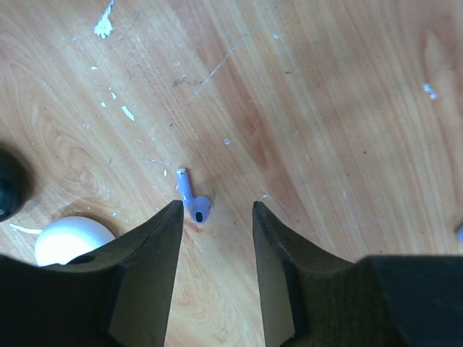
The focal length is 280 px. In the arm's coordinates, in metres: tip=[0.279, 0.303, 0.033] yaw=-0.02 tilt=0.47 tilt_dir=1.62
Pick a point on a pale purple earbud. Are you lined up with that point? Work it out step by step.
Pale purple earbud: at (198, 205)
Spot straight below the gripper: (219, 193)
Gap right in the image ≈ -0.011 m
Gap up in the image ≈ -0.005 m
Image right, in the arm's axes = (cos(yaw), sin(yaw)) = (cos(-0.02), sin(-0.02)) = (1.000, -0.020)
Image up, in the arm's axes = (-sin(yaw), cos(yaw)) = (0.020, 1.000)
Move = gap right · image right + gap up · image up = -0.011 · (1.000, -0.020) + (-0.005) · (0.020, 1.000) = (-0.011, -0.005) m
Goal = tip + move = (0.279, 0.303) + (-0.011, -0.005) = (0.268, 0.298) m
Distance to move = √((-0.011)² + (-0.005)²) = 0.012 m
Lined up (within 0.02 m)? 0.012 < 0.02, so yes
